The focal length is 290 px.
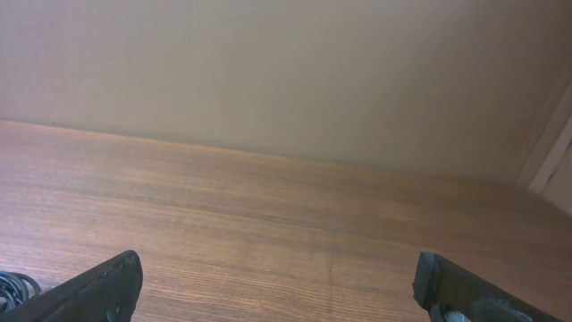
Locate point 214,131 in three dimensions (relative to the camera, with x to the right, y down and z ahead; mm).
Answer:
(-150, -62, 639)

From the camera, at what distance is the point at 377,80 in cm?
58.0

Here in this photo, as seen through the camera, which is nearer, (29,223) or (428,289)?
(428,289)

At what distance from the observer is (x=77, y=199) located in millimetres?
415

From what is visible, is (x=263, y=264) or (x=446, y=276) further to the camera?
(x=263, y=264)

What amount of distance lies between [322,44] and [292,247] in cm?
38.5

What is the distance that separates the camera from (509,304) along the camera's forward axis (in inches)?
2.43

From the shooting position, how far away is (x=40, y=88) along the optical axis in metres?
0.616

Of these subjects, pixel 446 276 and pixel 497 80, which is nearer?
pixel 446 276

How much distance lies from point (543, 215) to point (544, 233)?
2.96 inches

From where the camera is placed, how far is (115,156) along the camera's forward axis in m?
0.551

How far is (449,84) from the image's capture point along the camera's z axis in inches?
22.68

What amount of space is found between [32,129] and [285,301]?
656 mm

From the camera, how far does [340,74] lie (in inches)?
22.76

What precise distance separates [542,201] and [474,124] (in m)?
0.206

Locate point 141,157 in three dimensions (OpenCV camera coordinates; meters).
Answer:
(-0.272, -0.005, 0.556)

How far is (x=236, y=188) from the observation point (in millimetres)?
499
